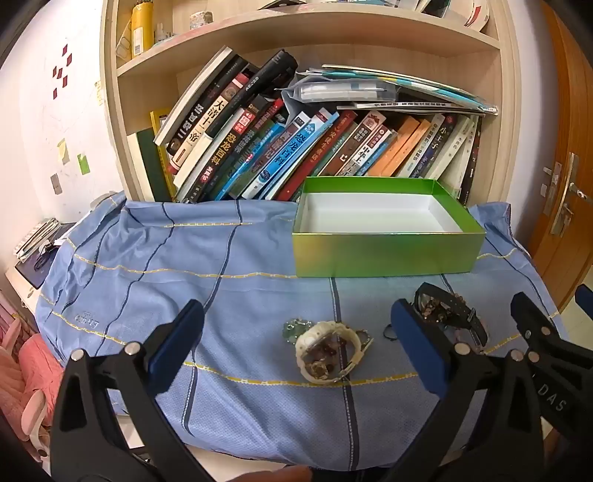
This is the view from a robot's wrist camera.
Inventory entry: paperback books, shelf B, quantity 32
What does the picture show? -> Robot gripper arms reach towards a surface covered in blue cloth, with an open green box and some watch-like items on it and a shelf of books behind.
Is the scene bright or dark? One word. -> Bright
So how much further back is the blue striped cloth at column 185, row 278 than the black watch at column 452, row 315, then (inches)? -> 4.9
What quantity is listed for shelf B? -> The listed quantity is 32 paperback books.
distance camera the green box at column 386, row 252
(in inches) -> 10.7
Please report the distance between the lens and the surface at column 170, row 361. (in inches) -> 2.7
